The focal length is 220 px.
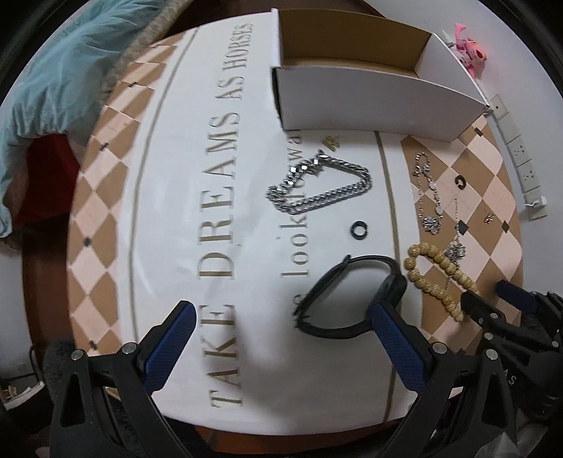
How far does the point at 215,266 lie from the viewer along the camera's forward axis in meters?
0.156

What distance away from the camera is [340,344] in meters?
0.141

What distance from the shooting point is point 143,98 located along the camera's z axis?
0.193 m

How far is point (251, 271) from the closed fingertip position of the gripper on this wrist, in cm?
3.4

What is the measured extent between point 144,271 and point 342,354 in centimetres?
17.5

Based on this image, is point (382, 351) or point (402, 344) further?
point (382, 351)

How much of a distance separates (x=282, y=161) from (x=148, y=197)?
0.125 metres

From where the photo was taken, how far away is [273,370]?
0.464 ft

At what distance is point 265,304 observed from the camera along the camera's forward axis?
0.149 m

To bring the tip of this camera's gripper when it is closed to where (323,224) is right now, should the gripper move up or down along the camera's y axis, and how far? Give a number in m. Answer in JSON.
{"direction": "up", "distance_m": 0.045}

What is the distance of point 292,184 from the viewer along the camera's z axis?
16.0cm

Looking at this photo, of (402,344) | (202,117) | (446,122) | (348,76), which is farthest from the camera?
(202,117)

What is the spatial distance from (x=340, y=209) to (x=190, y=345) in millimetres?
159

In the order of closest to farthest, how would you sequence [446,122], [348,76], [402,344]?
[402,344]
[348,76]
[446,122]

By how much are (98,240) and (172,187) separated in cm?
10.9

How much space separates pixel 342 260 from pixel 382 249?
1.26 inches

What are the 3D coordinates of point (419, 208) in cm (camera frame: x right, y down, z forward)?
(11.4, -2.6, 15.1)

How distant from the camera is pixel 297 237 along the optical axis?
0.155 m

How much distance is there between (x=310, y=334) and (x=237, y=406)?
0.092 meters

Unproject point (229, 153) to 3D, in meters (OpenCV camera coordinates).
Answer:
(-0.044, -0.072, 0.169)

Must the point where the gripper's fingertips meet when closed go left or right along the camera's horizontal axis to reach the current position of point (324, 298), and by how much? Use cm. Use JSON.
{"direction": "right", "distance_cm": 3.0}

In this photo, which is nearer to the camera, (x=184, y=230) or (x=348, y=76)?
(x=348, y=76)

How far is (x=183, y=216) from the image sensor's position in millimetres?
163

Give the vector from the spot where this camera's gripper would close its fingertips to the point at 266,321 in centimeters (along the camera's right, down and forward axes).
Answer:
(-1.1, 2.4, 1.7)

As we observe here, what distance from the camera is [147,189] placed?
170 mm

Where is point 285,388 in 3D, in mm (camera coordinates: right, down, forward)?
(3, 115, 138)
